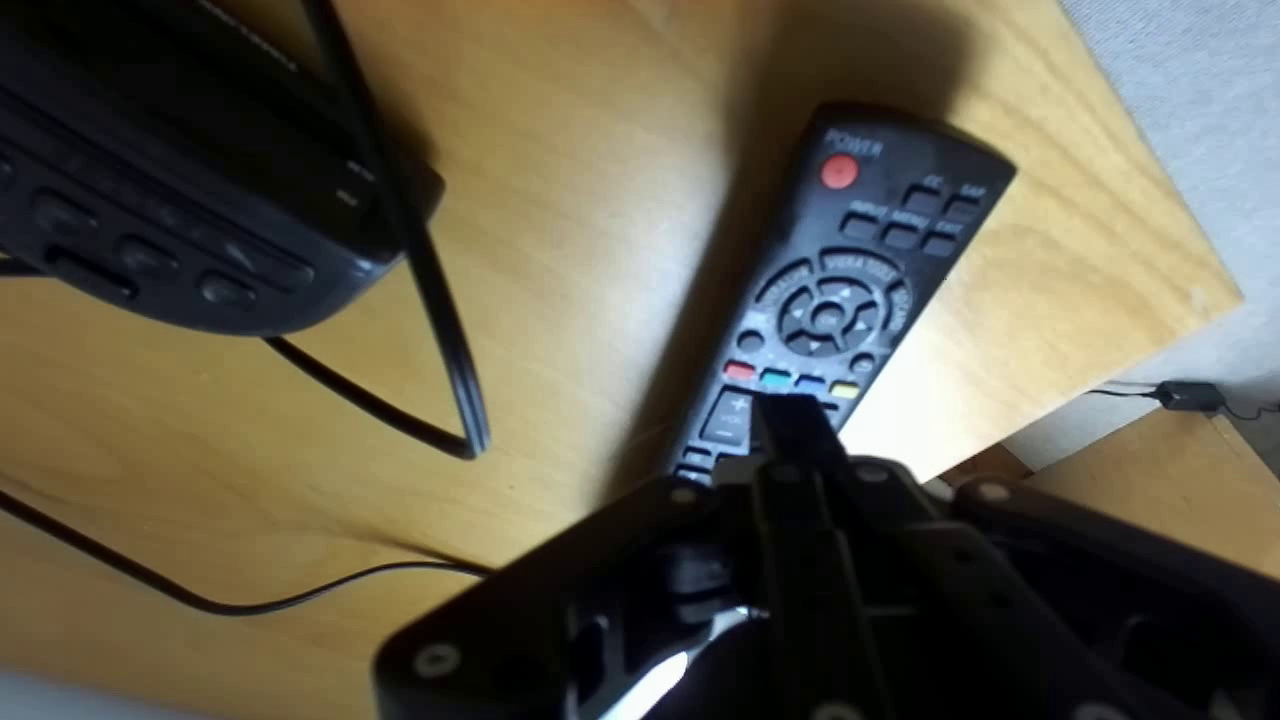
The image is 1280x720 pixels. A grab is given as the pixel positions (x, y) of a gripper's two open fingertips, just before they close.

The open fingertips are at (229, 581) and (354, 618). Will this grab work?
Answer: No

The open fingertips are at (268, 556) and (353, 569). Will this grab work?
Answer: No

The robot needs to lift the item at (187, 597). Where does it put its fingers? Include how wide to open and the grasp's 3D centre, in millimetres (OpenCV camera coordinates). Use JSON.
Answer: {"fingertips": [[250, 534], [280, 580]], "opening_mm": 32, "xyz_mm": [-145, 75, 281]}

